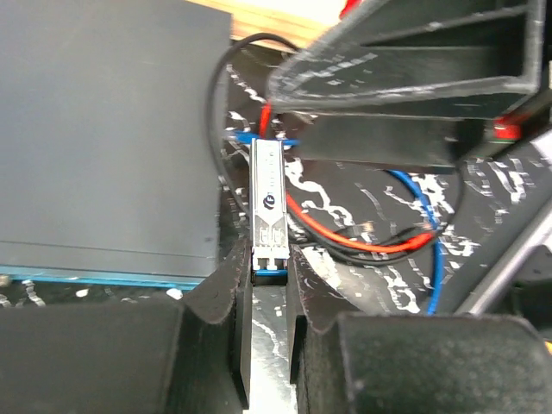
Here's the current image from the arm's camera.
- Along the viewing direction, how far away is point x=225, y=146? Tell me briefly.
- 350 millimetres, roughly.
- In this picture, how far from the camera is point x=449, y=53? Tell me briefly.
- About 103 millimetres.
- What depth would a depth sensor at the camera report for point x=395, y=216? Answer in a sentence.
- I'd say 388 millimetres.
